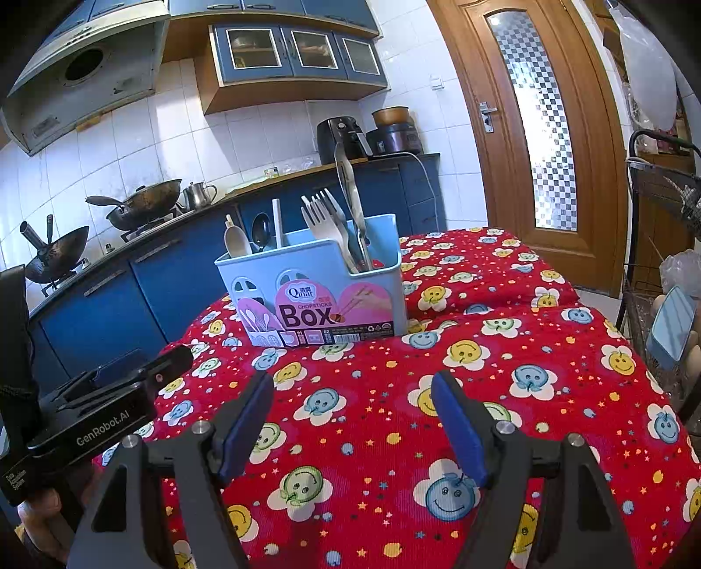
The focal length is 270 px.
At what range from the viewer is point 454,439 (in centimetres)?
8.3

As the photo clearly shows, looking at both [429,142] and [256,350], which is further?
[429,142]

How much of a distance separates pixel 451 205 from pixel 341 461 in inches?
65.46

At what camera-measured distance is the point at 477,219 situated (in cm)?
143.4

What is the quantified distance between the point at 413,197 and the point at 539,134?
804mm

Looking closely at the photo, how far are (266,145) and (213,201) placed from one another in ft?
1.40

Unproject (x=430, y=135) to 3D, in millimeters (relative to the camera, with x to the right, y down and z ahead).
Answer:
(483, -1028, 1344)

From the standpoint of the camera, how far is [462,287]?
295 mm

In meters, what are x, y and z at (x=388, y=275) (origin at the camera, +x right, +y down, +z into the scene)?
(0.033, -0.025, 0.232)

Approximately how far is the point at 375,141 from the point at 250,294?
1.46m

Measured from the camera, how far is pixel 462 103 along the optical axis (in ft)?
3.58

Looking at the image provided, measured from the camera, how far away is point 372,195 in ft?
3.70

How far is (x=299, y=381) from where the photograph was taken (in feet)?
0.75

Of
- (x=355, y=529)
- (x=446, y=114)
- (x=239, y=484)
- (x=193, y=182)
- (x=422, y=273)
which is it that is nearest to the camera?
(x=355, y=529)

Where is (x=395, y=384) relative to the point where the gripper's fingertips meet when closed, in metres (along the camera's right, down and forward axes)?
(0.033, 0.024, 0.067)

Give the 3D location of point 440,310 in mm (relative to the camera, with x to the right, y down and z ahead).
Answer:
(101, 6, 293)

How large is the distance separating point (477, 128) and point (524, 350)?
4.800 ft

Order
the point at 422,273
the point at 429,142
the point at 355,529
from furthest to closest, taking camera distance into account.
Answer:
1. the point at 429,142
2. the point at 422,273
3. the point at 355,529

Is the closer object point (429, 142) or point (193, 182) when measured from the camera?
point (193, 182)

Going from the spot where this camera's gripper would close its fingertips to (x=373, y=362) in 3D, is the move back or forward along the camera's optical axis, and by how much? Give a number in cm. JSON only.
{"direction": "forward", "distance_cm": 9.8}

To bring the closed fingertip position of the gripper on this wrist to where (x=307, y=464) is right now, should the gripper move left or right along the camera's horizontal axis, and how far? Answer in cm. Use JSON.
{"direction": "left", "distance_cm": 2.9}

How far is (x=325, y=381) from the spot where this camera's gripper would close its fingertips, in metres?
0.10

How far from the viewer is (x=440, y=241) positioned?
46.3 centimetres

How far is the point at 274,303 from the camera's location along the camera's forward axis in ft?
0.85

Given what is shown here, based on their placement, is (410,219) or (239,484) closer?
(239,484)

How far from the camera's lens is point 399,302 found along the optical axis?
0.25m

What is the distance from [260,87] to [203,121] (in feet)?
1.09
